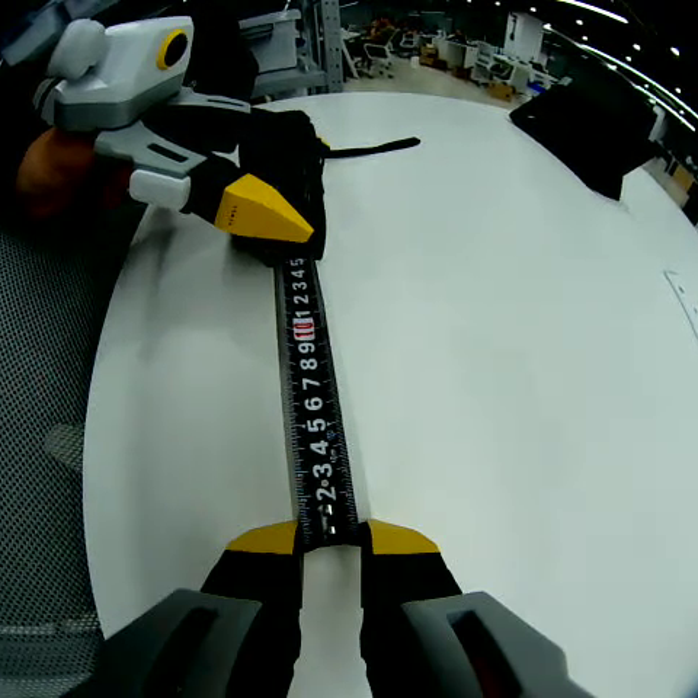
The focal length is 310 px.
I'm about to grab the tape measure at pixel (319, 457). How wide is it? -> 2.3 centimeters
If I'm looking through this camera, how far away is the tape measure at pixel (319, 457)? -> 11.7 centimeters
